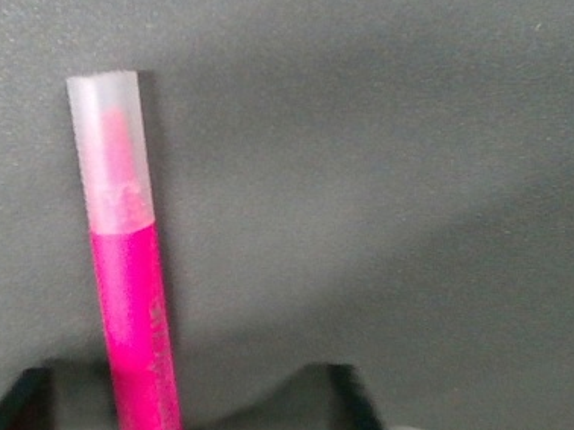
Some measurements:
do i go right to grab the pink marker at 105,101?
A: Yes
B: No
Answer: B: No
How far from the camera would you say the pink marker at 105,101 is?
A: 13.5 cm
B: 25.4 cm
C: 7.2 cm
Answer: A: 13.5 cm
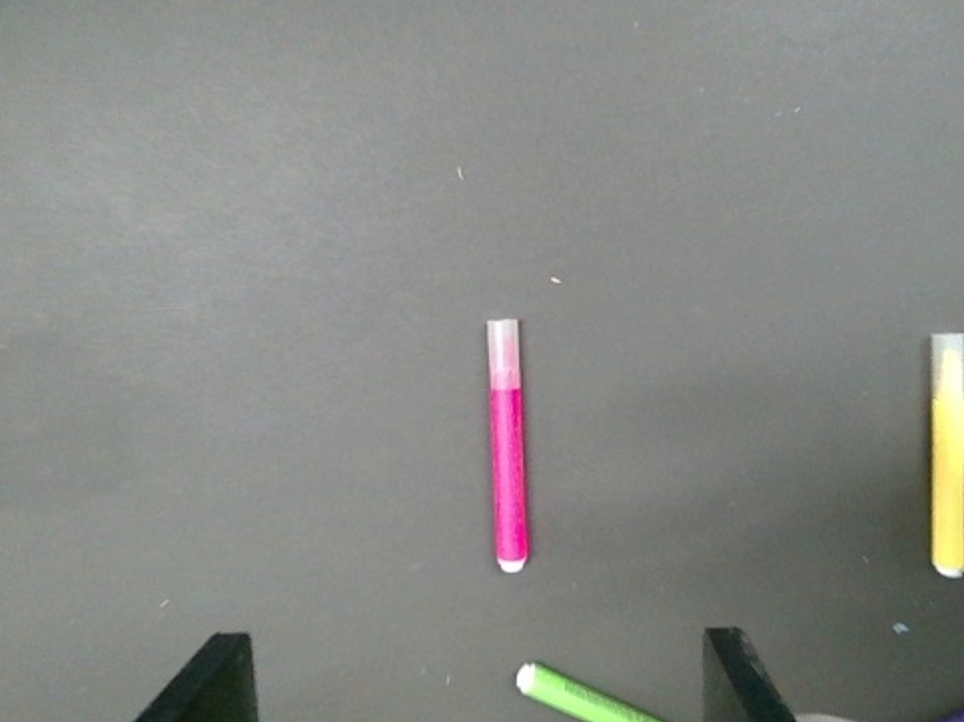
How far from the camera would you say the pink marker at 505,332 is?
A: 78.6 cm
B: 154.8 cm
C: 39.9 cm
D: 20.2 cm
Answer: C: 39.9 cm
